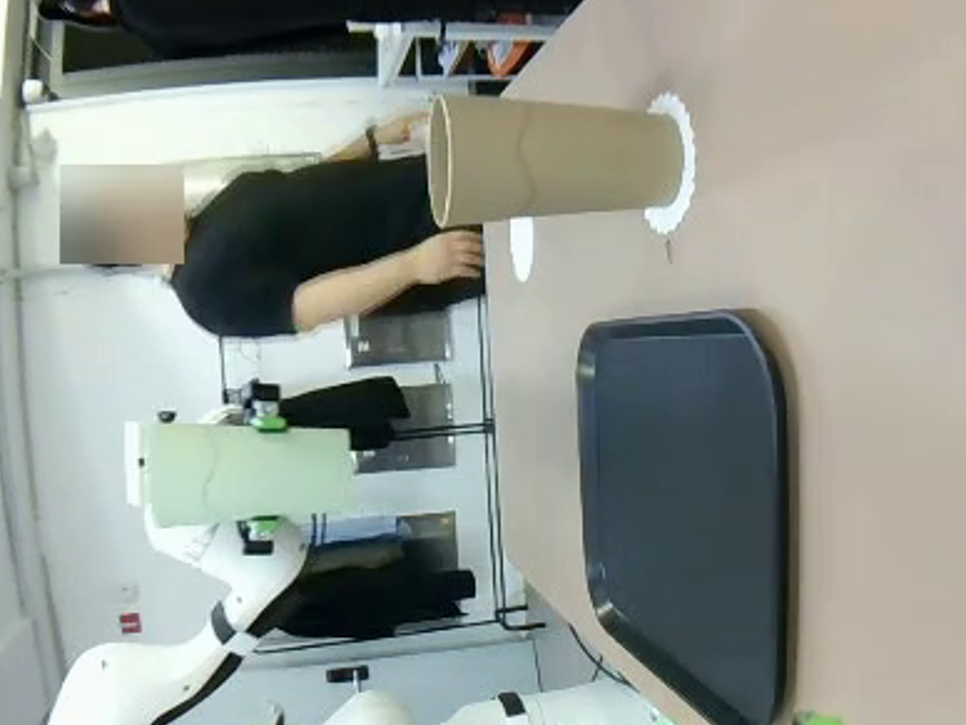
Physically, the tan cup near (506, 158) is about 16.8 cm in length.
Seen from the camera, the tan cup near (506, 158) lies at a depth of 52.9 cm.
